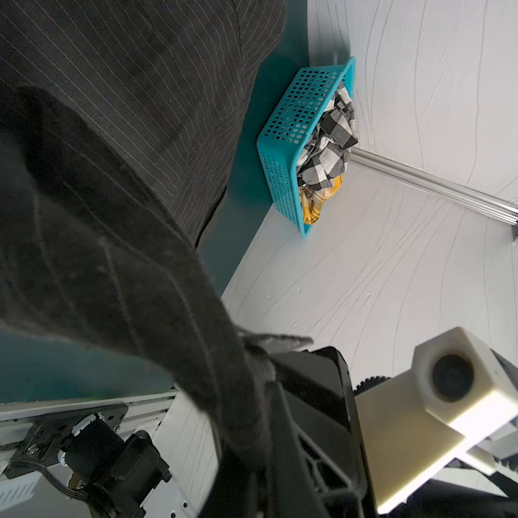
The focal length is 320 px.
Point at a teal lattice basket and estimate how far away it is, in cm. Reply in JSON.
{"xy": [288, 129], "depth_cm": 57.5}
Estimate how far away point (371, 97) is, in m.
0.693
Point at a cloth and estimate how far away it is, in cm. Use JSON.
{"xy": [323, 156], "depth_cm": 63.0}
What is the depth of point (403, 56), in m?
0.582
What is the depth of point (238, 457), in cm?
6.9
